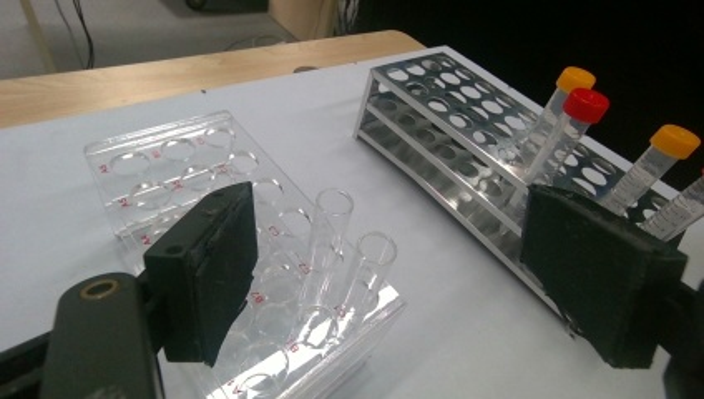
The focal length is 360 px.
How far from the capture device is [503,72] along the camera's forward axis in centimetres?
108.3

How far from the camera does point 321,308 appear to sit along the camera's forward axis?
0.489ft

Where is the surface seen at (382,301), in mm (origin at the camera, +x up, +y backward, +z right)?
(-44, -156, 13)

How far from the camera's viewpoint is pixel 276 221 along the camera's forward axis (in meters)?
0.174

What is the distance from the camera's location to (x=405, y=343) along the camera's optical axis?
0.221 meters

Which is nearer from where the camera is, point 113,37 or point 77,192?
point 77,192

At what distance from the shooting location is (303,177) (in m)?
0.299

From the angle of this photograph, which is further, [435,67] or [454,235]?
[435,67]

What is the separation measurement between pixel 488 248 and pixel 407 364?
11.5 centimetres

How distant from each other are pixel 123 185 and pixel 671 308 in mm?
196

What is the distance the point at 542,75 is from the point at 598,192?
35.23 inches

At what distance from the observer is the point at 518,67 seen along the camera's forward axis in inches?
41.03

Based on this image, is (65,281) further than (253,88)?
No

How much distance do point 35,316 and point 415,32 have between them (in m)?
1.350

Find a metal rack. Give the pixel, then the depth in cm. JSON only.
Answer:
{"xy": [432, 92], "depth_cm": 29.4}

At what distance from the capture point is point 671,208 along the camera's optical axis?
22.0 centimetres

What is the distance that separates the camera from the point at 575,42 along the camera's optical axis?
0.904m

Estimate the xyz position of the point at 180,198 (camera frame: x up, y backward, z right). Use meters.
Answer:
(0.001, -0.171, -0.082)

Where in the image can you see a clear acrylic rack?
[156,157]
